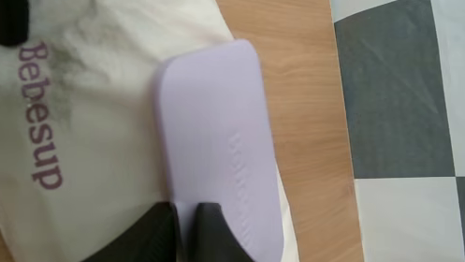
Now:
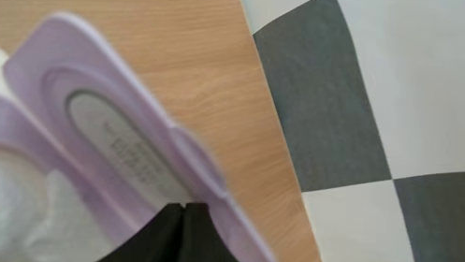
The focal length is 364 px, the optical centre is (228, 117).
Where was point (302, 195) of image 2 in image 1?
[355, 181]
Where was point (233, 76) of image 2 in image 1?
[314, 56]
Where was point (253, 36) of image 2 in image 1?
[334, 23]
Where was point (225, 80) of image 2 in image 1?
[308, 58]
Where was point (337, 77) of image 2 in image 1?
[415, 74]
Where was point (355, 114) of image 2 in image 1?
[427, 111]
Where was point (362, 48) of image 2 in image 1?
[448, 50]
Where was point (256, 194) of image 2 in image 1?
[319, 169]
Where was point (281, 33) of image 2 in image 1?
[365, 25]
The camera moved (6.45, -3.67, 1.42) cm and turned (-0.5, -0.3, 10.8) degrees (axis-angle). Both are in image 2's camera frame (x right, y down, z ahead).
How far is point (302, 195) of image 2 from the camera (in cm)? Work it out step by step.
In image 1: (355, 181)
Lens distortion: small
With the camera's turn undone = (355, 181) rotated by (0.5, 0.3, -10.8) degrees = (366, 153)
Disparity in x = 366 − 302 = 64 px
Pixels from centre = 366 − 228 = 138 px
Depth = (focal length × move right − pixels from centre × move ahead) / disparity = (364 × 6.45 − 138 × 1.42) / 64 = (2347.8 − 195.96) / 64 = 2151.84 / 64 = 33.6 cm
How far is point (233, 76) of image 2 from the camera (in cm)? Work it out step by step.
In image 1: (314, 56)
Lens distortion: small
With the camera's turn undone = (314, 56) rotated by (0.5, 0.3, -10.8) degrees = (303, 37)
Disparity in x = 303 − 233 = 70 px
Pixels from centre = 303 − 228 = 75 px
Depth = (focal length × move right − pixels from centre × move ahead) / disparity = (364 × 6.45 − 75 × 1.42) / 70 = (2347.8 − 106.5) / 70 = 2241.3 / 70 = 32.0 cm
